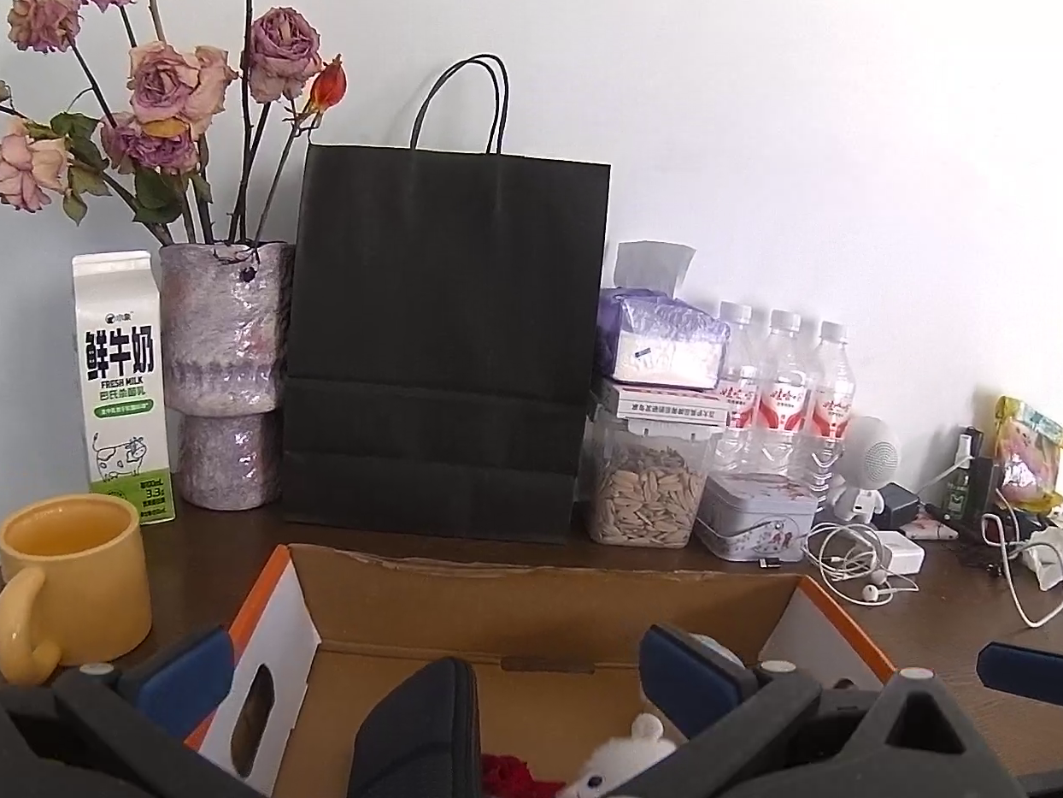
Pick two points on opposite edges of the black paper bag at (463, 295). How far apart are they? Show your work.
Real size ≈ 24.8 cm
Endpoints: (295, 279), (595, 308)
Size in the image = √((595 − 295)² + (308 − 279)²) = 301 px
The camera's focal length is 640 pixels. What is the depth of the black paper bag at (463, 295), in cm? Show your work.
Distance = focal length × real size ÷ size in the image = 640 × 24.8 ÷ 301 = 52.7 cm
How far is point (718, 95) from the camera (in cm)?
52.9
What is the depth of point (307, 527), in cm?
55.8
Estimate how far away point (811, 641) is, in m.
0.33
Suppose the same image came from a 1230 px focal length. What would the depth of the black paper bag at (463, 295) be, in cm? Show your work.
Distance = focal length × real size ÷ size in the image = 1230 × 24.8 ÷ 301 = 101.3 cm
